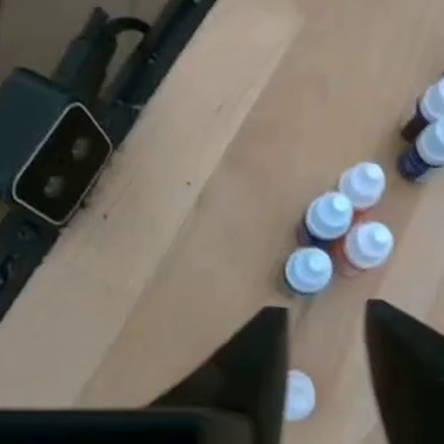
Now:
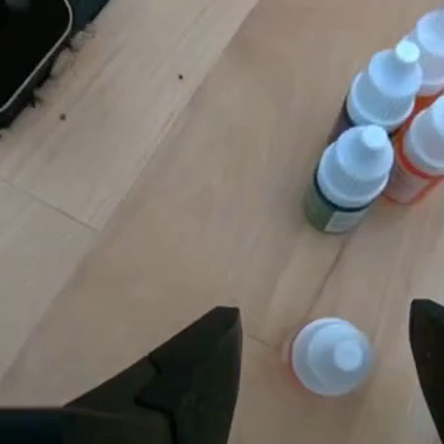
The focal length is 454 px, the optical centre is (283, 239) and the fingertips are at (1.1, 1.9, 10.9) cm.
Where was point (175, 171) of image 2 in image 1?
[187, 255]
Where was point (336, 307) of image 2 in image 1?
[300, 354]
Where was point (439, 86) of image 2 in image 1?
[368, 207]
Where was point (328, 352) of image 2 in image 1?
[289, 399]
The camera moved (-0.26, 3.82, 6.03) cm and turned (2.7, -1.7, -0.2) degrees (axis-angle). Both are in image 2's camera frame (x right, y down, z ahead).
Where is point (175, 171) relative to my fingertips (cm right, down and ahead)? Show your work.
In image 1: (187, 255)
Lens distortion: small
Without the rotation = (187, 255) rotated by (-2.7, 1.7, 0.2) degrees = (201, 276)
Disparity in y = 276 - 171 = 105 px
Pixels from centre = 276 - 239 = 37 px
Depth = (focal length · move down - pixels from centre · move ahead) / disparity = (454 · 3.82 - 37 · 6.03) / 105 = (1734.28 - 223.11) / 105 = 1511.17 / 105 = 14.4 cm
Right of the camera = (x - centre x) · depth / focal length = (175 - 283) · 14.4 / 454 = -3.4 cm
Down from the camera = (y - centre y) · depth / focal length = (171 - 239) · 14.4 / 454 = -2.2 cm
From the fingertips = (right, down, depth) - fingertips = (-3.4, -2.2, 14.4) - (1.1, 1.9, 10.9) = (-4.5, -4.1, 3.5) cm
Between the fingers? no
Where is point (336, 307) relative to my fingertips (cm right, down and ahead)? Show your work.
In image 1: (300, 354)
Lens distortion: small
Without the rotation = (300, 354) rotated by (-2.7, 1.7, 0.2) degrees = (313, 377)
Disparity in y = 377 - 307 = 70 px
Pixels from centre = 377 - 239 = 138 px
Depth = (focal length · move down - pixels from centre · move ahead) / disparity = (454 · 3.82 - 138 · 6.03) / 70 = (1734.28 - 832.14) / 70 = 902.14 / 70 = 12.9 cm
Right of the camera = (x - centre x) · depth / focal length = (336 - 283) · 12.9 / 454 = 1.5 cm
Down from the camera = (y - centre y) · depth / focal length = (307 - 239) · 12.9 / 454 = 1.9 cm
From the fingertips = (right, down, depth) - fingertips = (1.5, 1.9, 12.9) - (1.1, 1.9, 10.9) = (0.4, 0.0, 2.0) cm
Between the fingers? no
